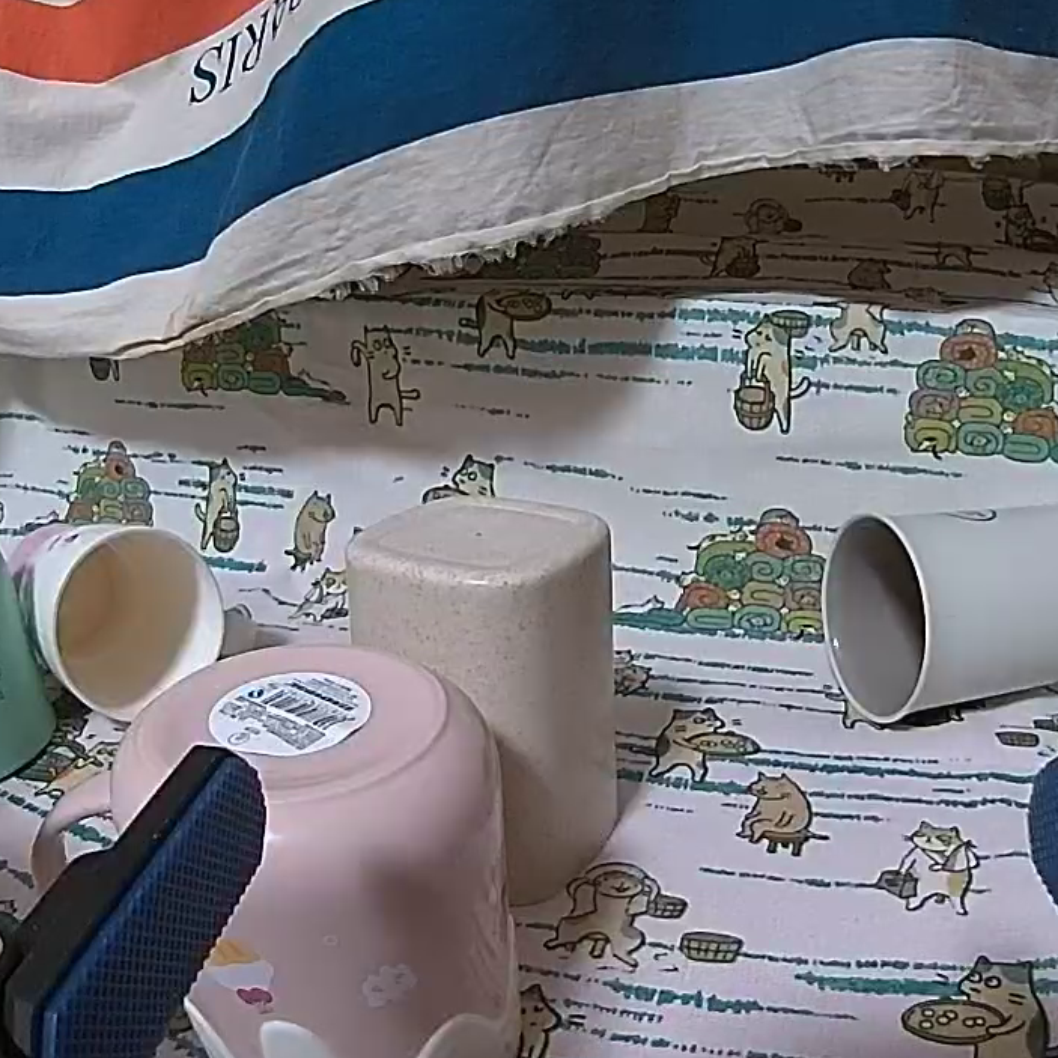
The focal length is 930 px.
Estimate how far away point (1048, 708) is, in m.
0.352
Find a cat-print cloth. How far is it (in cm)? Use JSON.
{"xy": [951, 1052], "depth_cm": 18.7}
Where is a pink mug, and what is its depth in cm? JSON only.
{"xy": [334, 872], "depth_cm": 14.3}
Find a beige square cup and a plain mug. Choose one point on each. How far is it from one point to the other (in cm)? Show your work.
Beige square cup: at (492, 676), depth ≈ 22.8 cm
Plain mug: at (981, 611), depth ≈ 31.7 cm
Offset across the image ≈ 16.0 cm
Depth offset = 31.7 - 22.8 = 8.9 cm
Total distance = √(offset across the image² + depth offset²) = √(16.0² + 8.9²) = 18.3 cm
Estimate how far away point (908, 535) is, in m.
0.324
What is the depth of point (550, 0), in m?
0.314
